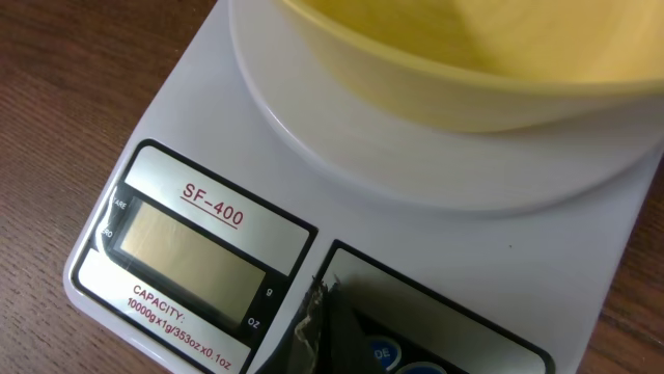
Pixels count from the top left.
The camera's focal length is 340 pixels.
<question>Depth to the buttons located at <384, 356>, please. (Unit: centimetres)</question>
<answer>Roughly 9.6 centimetres.</answer>
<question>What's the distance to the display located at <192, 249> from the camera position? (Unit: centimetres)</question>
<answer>10.8 centimetres.</answer>
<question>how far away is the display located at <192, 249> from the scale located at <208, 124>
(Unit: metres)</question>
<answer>About 0.041 metres, straight-line.</answer>
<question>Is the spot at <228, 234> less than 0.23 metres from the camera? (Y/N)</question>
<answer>Y.</answer>
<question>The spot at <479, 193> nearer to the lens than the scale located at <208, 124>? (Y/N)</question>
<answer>Y.</answer>
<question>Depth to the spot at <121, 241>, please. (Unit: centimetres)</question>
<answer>It's roughly 11.1 centimetres from the lens.</answer>
